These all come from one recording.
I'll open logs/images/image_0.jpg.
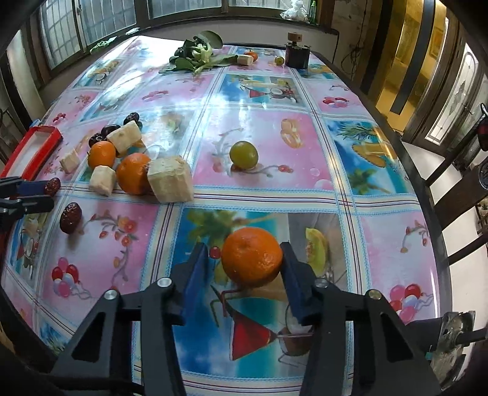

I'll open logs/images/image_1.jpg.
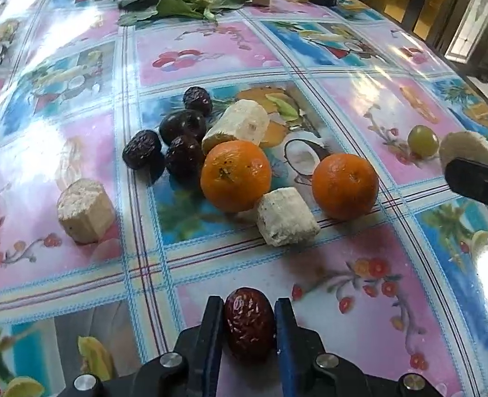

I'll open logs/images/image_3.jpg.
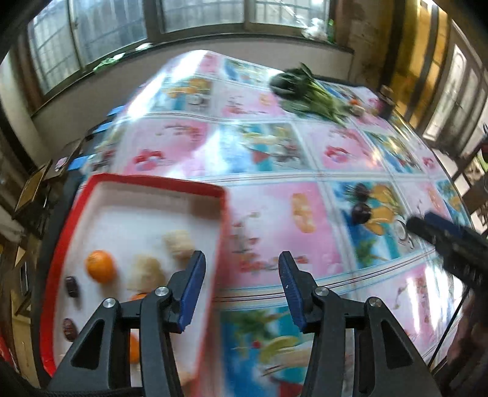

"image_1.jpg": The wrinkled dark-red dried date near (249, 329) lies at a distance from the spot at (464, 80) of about 41.2 cm.
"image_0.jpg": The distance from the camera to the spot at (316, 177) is 16.2 cm.
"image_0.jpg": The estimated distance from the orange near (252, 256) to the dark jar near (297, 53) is 43.7 cm.
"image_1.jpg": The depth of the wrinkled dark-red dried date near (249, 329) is 10.4 cm.
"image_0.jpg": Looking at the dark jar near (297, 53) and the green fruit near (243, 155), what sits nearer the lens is the green fruit.
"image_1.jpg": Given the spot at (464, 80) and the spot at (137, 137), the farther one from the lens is the spot at (464, 80).
